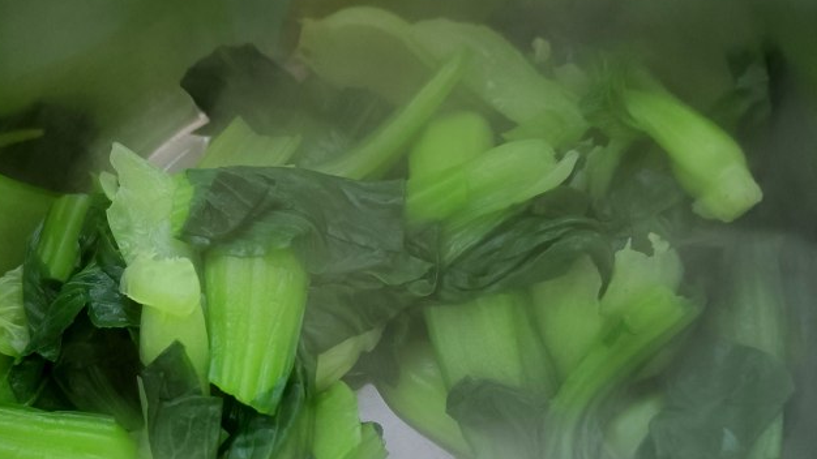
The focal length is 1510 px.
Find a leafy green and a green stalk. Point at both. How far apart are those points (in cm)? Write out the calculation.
Leafy green: pixel (320, 236), depth ≈ 28.5 cm
Green stalk: pixel (595, 389), depth ≈ 29.2 cm
Gap in the image plane ≈ 6.0 cm
Depth gap = 29.2 - 28.5 = 0.7 cm
Straight-line distance = √(gap in the image plane² + depth gap²) = √(6.0² + 0.7²) = 6.0 cm
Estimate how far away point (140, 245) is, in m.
0.28
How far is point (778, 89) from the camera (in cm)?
29.2
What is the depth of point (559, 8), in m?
0.31
